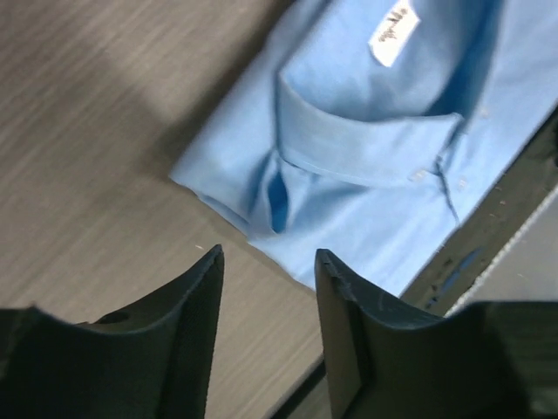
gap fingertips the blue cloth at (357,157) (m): 0.069
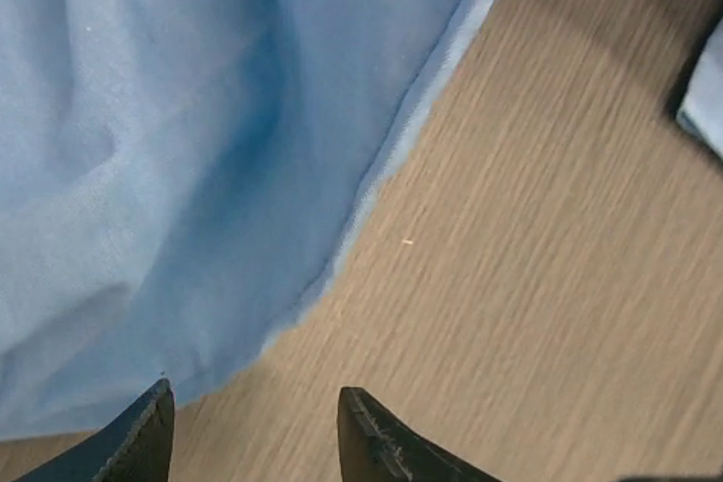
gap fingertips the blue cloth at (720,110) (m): 0.218
